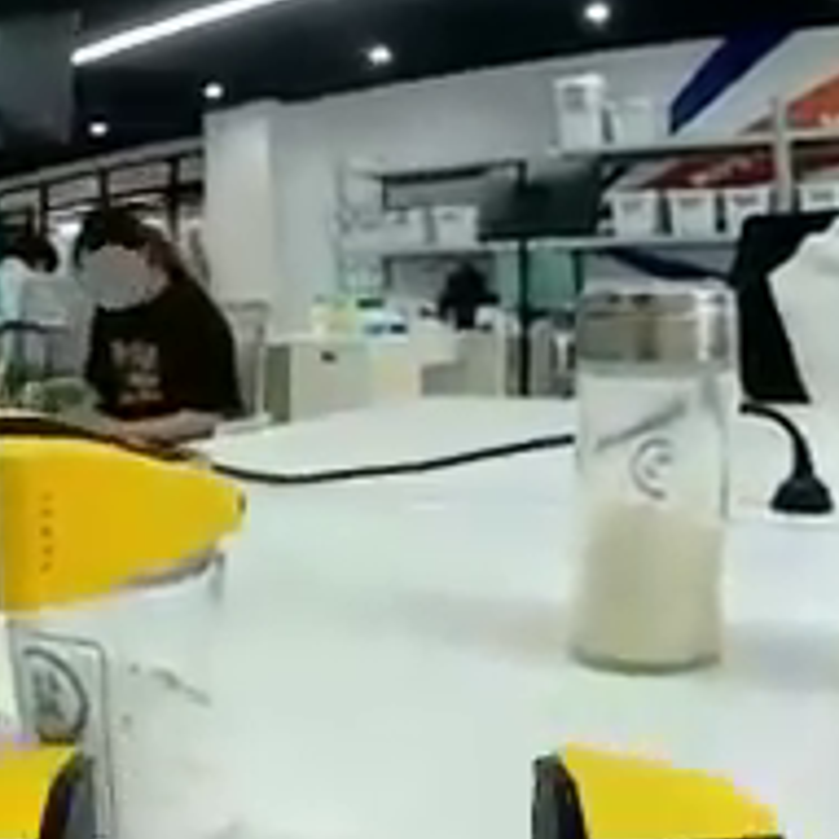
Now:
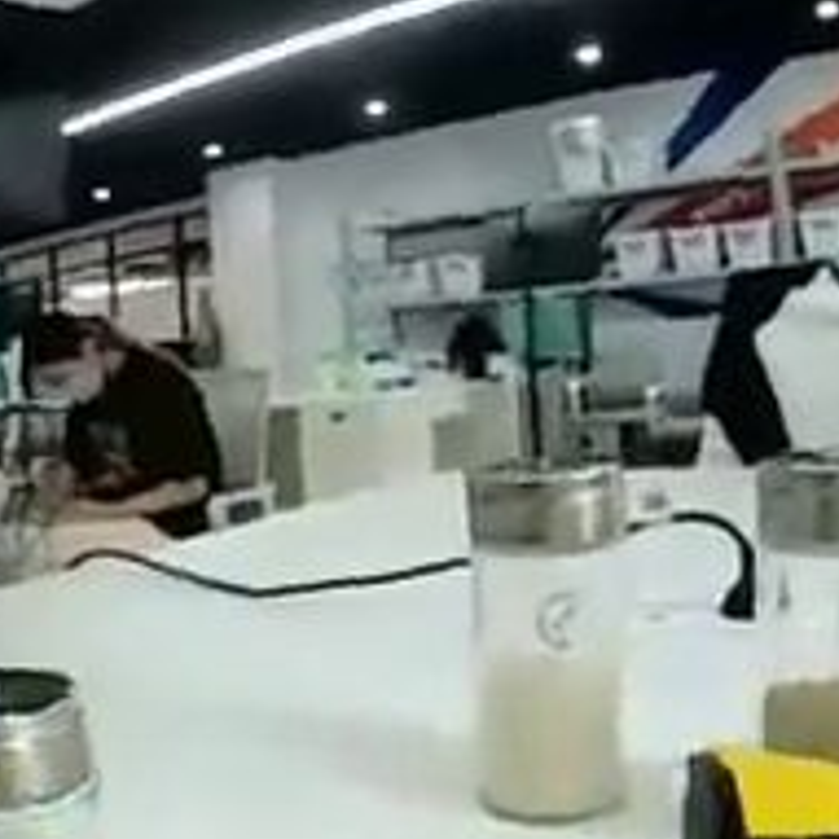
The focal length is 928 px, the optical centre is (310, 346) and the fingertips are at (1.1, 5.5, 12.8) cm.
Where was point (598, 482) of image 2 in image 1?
[716, 301]
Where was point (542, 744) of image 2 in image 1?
[644, 593]
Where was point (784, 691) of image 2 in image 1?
out of view
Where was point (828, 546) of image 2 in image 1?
out of view
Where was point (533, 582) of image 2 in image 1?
[632, 419]
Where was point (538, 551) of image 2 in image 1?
[650, 369]
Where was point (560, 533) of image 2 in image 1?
[672, 351]
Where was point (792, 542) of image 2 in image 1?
out of view
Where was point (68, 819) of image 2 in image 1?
[176, 636]
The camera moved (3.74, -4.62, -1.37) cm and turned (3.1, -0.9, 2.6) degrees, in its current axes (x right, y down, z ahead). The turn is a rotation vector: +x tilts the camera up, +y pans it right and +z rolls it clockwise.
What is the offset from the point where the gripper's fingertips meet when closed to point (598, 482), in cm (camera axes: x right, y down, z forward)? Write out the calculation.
Same point in image 1: (716, 301)
Lens distortion: large, but it has little effect on this depth
With the camera's turn undone = (716, 301) rotated by (-3.1, 0.9, -2.6) degrees = (731, 332)
Shift in y = 332 − 482 = -150 px
Pixels from centre = 332 − 346 = -14 px
Depth = (focal length × move down − pixels from centre × move ahead) / shift = (928 × (-4.62) − (-14) × (-1.37)) / (-150) = (-4287.36 − 19.18) / (-150) = -4306.54 / (-150) = 28.7 cm
Right of the camera ≈ 9.3 cm
Down from the camera ≈ 4.4 cm
From the fingertips = (right, down, depth) − fingertips = (9.3, 4.4, 28.7) − (1.1, 5.5, 12.8) = (8.2, -1.1, 15.9) cm
Would the fingertips close on that exact spot? no
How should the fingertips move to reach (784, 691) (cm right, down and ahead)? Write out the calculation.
Same point in image 1: out of view, so can't triangulate
Estimated depth ≈ 23.5 cm
Right of the camera ≈ 14.0 cm
Down from the camera ≈ 10.2 cm
From the fingertips = (right, down, depth) − fingertips = (14.0, 10.2, 23.5) − (1.1, 5.5, 12.8) = (12.9, 4.7, 10.7) cm
Would the fingertips close on that exact spot? no
